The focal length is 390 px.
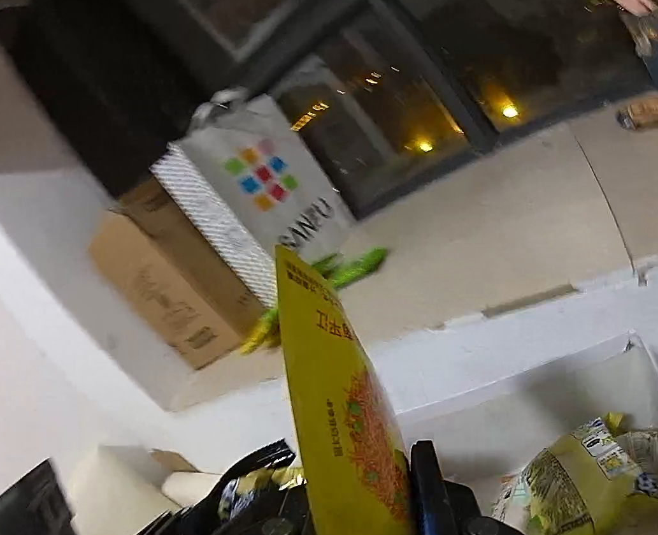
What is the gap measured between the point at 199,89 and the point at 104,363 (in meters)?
0.960

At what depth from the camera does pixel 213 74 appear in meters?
1.241

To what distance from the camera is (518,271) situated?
33.3 cm

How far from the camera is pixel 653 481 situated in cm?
13.0

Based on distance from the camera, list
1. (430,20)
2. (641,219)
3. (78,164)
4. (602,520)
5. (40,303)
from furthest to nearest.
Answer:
(78,164), (40,303), (430,20), (641,219), (602,520)

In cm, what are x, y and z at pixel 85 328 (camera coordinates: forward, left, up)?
(75.7, 55.2, -10.3)

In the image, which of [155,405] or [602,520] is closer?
[602,520]

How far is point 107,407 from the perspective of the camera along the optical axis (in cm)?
106.9

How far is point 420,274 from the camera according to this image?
0.472 m

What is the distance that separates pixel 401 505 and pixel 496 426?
0.762ft

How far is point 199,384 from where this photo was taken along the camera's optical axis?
0.784 meters

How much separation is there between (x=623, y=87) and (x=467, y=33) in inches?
12.51

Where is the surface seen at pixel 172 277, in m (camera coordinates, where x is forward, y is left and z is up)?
(0.732, 0.307, -0.008)

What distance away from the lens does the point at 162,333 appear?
2.799ft

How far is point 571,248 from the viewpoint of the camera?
12.02 inches

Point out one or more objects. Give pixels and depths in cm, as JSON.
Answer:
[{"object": "yellow snack pouch", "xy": [351, 473], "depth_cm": 7.0}]

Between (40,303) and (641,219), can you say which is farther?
(40,303)

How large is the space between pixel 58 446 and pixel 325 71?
1384 mm
